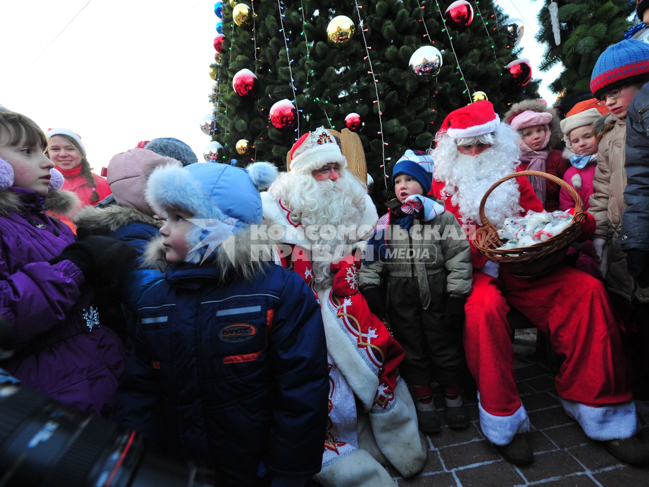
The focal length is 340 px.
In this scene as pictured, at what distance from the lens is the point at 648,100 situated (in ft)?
5.87

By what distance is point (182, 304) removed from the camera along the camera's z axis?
140cm

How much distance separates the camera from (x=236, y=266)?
1.38m

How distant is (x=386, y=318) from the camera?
2616 millimetres

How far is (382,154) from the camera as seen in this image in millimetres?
3816

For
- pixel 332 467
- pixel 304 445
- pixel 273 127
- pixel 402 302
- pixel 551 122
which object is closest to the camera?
pixel 304 445

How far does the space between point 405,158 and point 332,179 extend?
24.5 inches

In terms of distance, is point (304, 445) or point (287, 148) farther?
point (287, 148)

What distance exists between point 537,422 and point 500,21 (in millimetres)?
5119

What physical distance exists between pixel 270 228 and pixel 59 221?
3.81ft

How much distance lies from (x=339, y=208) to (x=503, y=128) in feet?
5.31

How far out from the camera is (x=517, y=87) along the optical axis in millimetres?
4422

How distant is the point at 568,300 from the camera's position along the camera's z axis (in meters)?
2.22

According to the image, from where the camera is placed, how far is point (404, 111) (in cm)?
387

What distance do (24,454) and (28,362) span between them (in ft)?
3.60

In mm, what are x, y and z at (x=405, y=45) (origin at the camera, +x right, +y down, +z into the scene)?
(896, -2168, 3713)

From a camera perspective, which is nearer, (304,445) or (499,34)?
(304,445)

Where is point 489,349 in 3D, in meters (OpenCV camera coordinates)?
(1.07, 0.69, 2.18)

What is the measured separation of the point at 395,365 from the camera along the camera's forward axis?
7.62 feet

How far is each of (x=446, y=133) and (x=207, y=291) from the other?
2.57m

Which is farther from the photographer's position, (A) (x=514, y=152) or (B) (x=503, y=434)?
(A) (x=514, y=152)

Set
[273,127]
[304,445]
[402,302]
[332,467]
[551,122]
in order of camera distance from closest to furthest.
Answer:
1. [304,445]
2. [332,467]
3. [402,302]
4. [551,122]
5. [273,127]

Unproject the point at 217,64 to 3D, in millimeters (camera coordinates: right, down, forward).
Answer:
(-1757, -2932, 5606)
